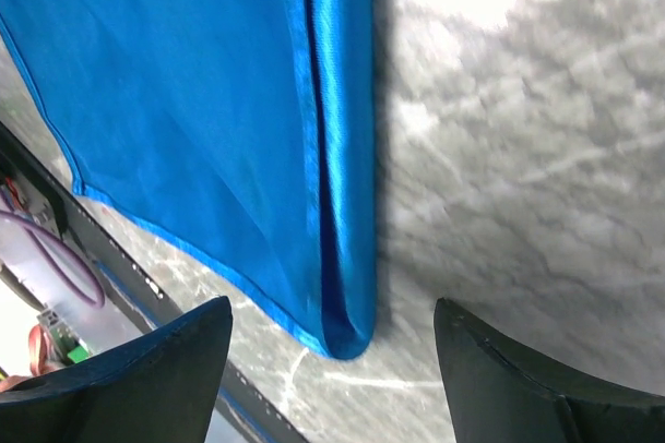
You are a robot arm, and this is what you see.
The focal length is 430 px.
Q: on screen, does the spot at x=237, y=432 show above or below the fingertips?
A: Below.
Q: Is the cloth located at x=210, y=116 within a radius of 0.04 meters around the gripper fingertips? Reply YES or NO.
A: NO.
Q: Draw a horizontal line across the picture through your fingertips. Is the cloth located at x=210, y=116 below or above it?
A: Above.
